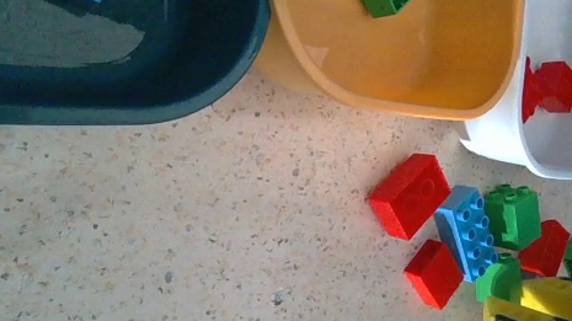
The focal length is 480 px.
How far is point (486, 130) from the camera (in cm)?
30.7
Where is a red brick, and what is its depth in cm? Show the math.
Location: (551, 87)
Endpoints: (556, 62), (556, 112)
Size in pixels = 112 - 62 = 50 px
Actual size ≈ 4.0 cm
Distance from the camera = focal length * actual size / size in pixels = 480 * 4.0 / 50 = 38.4 cm
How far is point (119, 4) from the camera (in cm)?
19.7
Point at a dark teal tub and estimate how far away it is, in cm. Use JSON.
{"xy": [113, 105], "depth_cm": 15.3}
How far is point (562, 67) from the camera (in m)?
0.379
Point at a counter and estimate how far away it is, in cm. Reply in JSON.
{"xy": [212, 262], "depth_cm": 24.2}
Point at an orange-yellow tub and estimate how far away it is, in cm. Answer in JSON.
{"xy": [335, 41], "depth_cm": 26.6}
